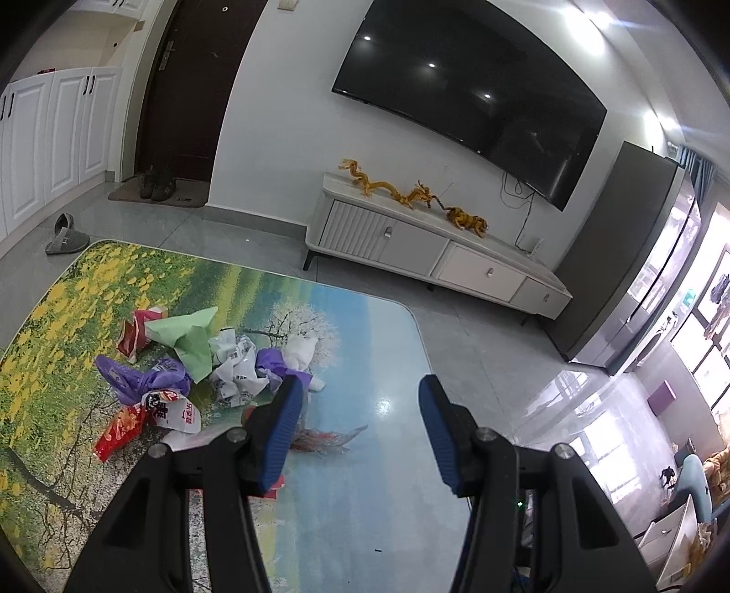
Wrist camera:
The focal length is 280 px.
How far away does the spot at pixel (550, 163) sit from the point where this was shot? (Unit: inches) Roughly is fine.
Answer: 48 inches.
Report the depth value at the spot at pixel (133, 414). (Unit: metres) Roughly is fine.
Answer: 0.16 metres.
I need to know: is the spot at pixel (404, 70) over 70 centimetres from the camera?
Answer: Yes.
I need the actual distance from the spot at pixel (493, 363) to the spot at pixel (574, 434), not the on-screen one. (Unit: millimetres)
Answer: 663 millimetres.
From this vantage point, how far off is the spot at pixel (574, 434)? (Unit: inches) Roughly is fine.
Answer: 42 inches.
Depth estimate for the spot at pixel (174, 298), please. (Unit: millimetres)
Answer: 306 millimetres.
